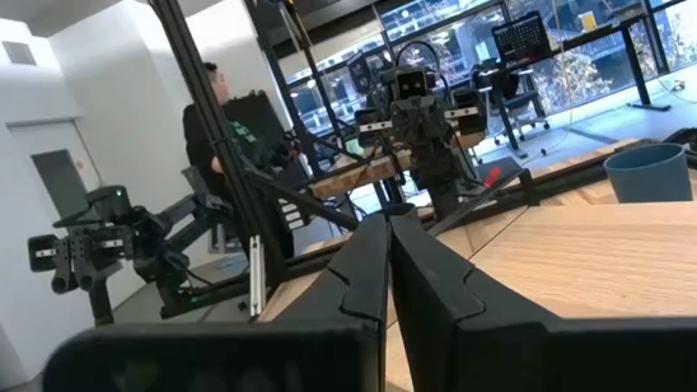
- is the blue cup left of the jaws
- No.
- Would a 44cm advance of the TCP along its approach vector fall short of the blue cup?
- No.
